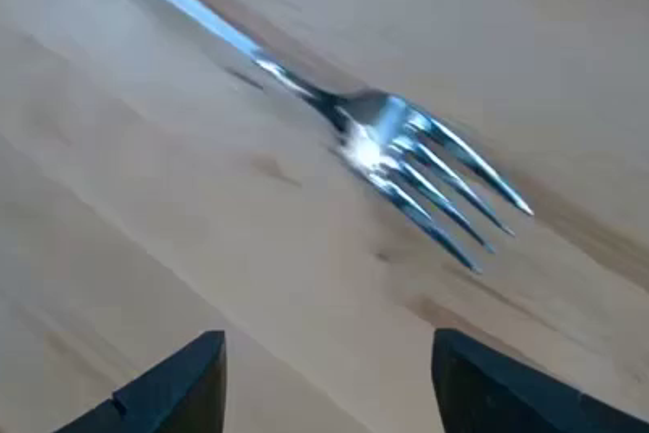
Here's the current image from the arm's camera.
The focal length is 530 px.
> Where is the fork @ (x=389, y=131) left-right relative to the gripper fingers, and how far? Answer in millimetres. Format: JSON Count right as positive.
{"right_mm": 21}
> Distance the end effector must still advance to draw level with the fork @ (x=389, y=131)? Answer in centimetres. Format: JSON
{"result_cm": 6.5}
